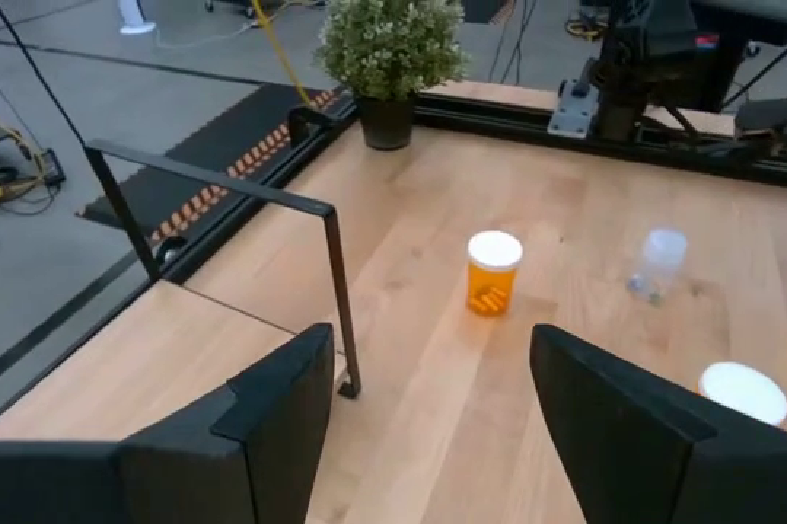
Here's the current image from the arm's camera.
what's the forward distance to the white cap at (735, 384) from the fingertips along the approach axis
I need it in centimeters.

15.2

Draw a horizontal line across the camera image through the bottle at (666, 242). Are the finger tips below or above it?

below

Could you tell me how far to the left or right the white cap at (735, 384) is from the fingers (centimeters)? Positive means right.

20.5

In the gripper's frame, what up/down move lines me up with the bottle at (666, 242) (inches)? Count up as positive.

-2.4

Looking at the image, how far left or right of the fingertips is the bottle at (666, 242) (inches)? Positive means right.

8.9

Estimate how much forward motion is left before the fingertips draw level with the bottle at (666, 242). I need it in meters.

0.286

